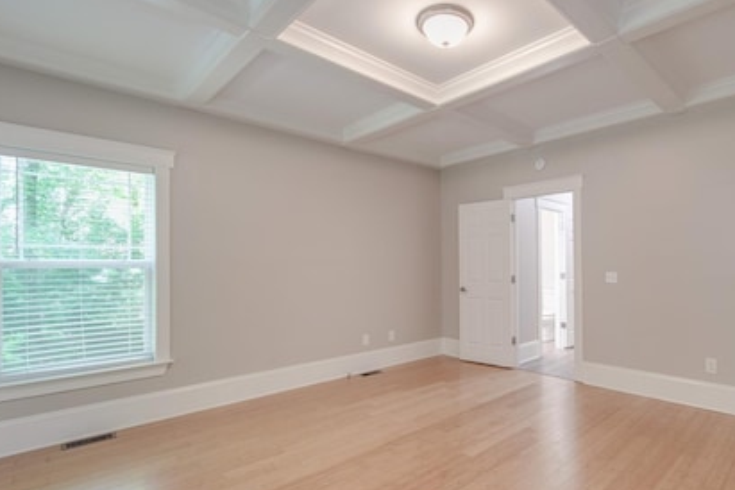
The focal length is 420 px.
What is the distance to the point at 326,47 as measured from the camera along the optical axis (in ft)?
10.0

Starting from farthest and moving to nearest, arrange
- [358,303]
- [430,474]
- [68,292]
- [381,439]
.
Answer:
[358,303], [68,292], [381,439], [430,474]

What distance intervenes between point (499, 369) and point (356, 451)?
8.61ft

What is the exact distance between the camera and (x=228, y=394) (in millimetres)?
4231

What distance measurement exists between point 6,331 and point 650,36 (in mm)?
4854

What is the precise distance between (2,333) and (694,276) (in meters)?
5.53

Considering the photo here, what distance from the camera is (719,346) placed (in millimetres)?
3105

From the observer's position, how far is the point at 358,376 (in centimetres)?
497

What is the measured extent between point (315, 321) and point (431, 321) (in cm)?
185

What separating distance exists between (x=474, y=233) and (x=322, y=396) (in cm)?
284

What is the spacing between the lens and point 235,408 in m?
4.10

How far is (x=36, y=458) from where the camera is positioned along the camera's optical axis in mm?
3304

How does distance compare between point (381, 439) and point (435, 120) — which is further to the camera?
point (435, 120)

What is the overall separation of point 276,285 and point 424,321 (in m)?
2.23

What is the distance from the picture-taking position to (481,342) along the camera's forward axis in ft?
17.5

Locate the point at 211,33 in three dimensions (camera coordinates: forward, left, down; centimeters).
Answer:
(310, 96, -139)

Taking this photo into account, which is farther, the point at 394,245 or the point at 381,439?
the point at 394,245

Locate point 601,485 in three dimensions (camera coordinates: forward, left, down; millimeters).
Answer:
(2162, -1393, 1426)

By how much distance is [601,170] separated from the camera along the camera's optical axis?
13.4 feet

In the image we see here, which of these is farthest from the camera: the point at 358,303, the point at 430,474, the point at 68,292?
the point at 358,303

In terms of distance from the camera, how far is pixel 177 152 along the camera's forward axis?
4175 millimetres

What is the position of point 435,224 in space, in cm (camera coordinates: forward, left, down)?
(605, -108, -29)

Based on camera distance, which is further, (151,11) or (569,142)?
(569,142)
